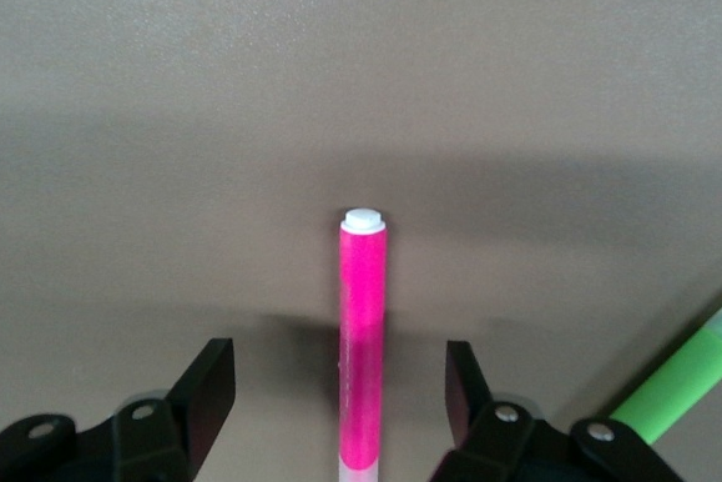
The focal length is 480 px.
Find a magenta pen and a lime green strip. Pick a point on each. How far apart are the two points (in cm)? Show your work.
Magenta pen: pixel (363, 229), depth ≈ 16.2 cm
Lime green strip: pixel (706, 359), depth ≈ 17.1 cm
Difference across the image ≈ 13.2 cm
Depth difference = 17.1 - 16.2 = 0.9 cm
Straight-line distance = √(difference across the image² + depth difference²) = √(13.2² + 0.9²) = 13.2 cm
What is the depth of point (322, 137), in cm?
16.8
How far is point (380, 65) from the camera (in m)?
0.163
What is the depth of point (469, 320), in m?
0.180
